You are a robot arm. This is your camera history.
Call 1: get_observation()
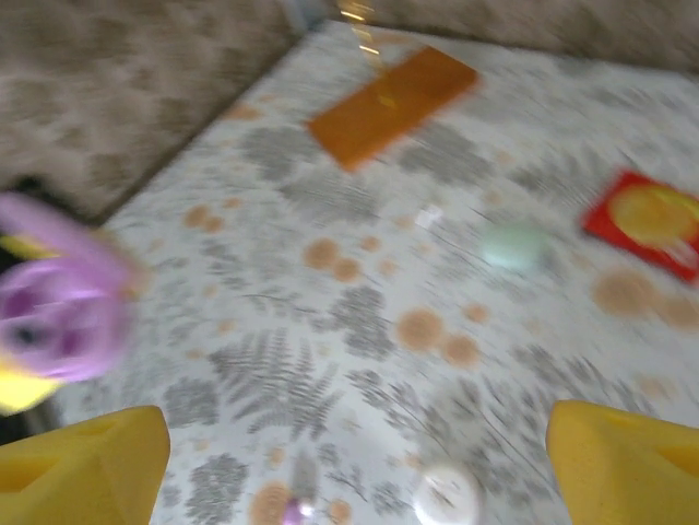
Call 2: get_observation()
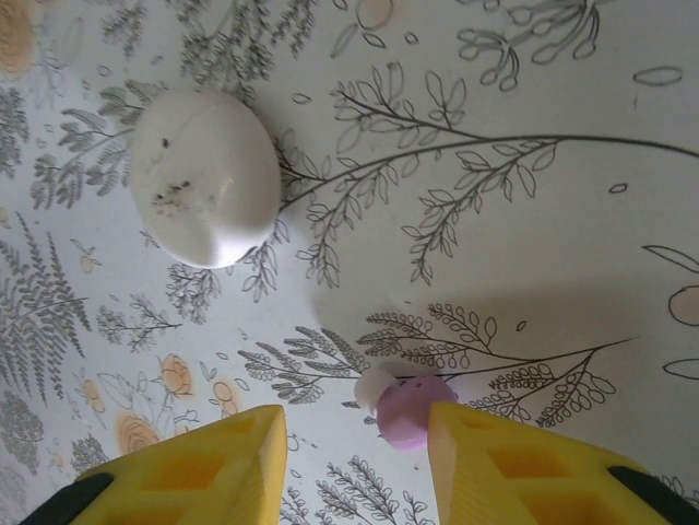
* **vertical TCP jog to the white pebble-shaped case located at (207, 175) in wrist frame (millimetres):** up by 47
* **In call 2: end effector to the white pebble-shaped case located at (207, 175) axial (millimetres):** 35
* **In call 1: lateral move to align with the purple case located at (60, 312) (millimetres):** left by 111
